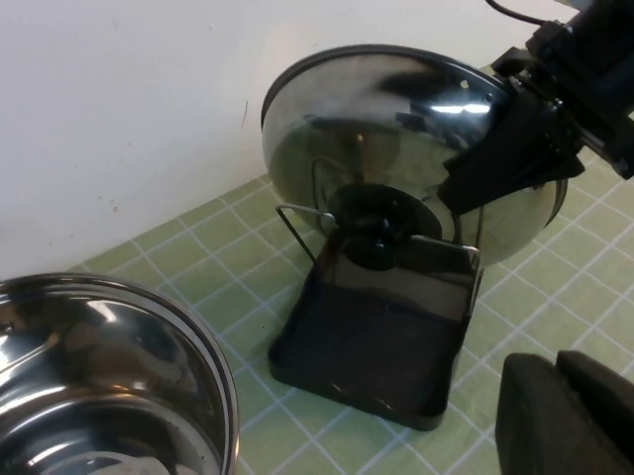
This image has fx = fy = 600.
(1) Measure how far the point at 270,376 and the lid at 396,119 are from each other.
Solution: 256 millimeters
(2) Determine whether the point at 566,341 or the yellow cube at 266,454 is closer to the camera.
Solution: I can't tell, because I don't see any yellow cube.
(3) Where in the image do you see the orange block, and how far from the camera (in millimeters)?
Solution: There isn't an orange block in this view.
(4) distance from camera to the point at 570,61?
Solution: 309 millimeters
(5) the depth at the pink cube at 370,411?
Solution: This photo doesn't show any pink cube.
